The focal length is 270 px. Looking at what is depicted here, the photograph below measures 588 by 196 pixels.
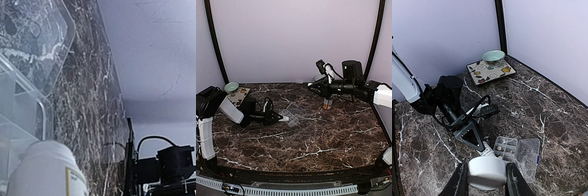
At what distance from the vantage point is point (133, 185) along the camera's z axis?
59.5 centimetres

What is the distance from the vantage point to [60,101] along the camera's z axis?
10.14 inches

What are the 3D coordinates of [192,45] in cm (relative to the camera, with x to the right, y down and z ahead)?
(27.4, -14.4, 73.5)

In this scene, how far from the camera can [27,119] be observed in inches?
7.22

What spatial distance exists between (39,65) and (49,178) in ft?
0.472

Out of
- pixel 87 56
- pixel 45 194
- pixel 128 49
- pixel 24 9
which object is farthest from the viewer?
pixel 128 49

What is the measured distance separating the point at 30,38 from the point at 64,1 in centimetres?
14.7

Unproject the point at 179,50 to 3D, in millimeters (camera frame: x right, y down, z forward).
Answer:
(238, -130, 747)

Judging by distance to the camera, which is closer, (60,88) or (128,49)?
(60,88)

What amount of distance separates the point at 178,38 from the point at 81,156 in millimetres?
552

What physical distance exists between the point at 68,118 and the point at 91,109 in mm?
105

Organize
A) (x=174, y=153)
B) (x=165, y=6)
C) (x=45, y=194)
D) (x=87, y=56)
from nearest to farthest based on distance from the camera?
(x=45, y=194) → (x=87, y=56) → (x=174, y=153) → (x=165, y=6)

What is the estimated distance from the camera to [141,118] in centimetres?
84.6

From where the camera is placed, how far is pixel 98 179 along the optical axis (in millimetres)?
354

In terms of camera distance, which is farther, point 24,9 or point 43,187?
point 24,9

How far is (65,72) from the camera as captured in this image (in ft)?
0.955

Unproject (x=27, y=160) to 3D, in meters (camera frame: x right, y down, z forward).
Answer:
(-0.028, 0.026, 0.106)

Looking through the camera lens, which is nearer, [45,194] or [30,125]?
[45,194]

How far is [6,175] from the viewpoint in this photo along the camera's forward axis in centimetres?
14.6

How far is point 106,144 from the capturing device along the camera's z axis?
438mm

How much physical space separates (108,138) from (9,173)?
1.059ft

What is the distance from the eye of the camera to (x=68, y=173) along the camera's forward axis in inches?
3.95

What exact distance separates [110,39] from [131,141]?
290mm
